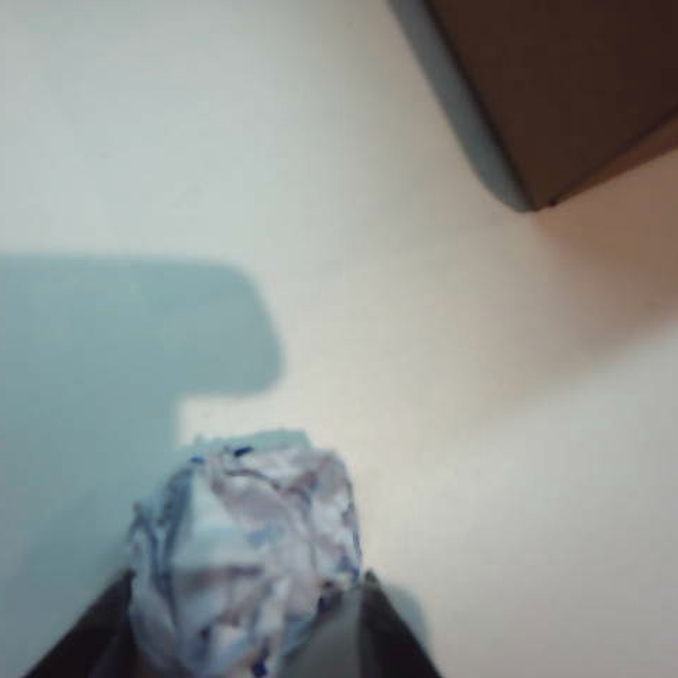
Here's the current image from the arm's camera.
Operator: What's the camera depth reading for the paper ball at <246, 543>?
Robot: 95 mm.
Operator: What planar nudge makes the fingers point straight at the paper ball at <246, 543>?
Robot: 0 mm to the left, then 7 mm up.
